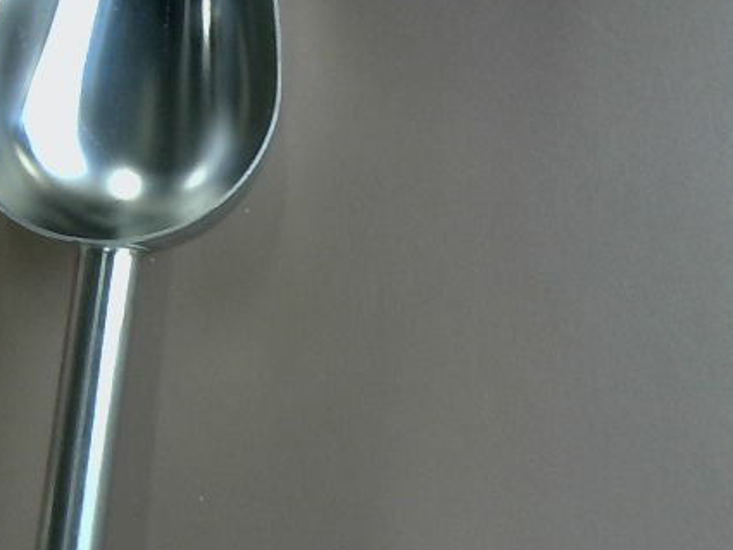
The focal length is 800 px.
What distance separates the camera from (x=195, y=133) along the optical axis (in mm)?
264

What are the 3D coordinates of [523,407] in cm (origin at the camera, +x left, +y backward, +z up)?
(-5.3, -27.4, -4.5)

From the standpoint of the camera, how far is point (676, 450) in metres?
0.272

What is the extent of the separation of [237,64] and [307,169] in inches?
1.68

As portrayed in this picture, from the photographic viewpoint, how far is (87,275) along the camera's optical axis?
9.83 inches

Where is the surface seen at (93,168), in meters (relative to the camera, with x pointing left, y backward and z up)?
(0.088, -0.256, 0.035)

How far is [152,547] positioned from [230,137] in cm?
14.3

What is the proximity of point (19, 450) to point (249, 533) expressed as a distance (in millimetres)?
85

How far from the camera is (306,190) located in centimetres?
27.7

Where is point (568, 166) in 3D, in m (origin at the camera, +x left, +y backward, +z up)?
(-0.069, -0.273, 0.037)

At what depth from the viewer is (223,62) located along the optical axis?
267 millimetres

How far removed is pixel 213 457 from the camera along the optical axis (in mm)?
278

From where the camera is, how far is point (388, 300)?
0.275 metres

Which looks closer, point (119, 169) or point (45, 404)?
point (119, 169)

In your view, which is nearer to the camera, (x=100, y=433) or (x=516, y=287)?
(x=100, y=433)

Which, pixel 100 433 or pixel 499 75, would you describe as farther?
pixel 499 75

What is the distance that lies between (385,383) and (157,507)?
9.0cm

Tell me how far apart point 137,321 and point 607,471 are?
16.9 cm

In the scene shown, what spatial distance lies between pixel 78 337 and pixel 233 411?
5.9 centimetres

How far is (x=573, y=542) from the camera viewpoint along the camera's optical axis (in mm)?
273

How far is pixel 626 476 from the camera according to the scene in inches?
10.72
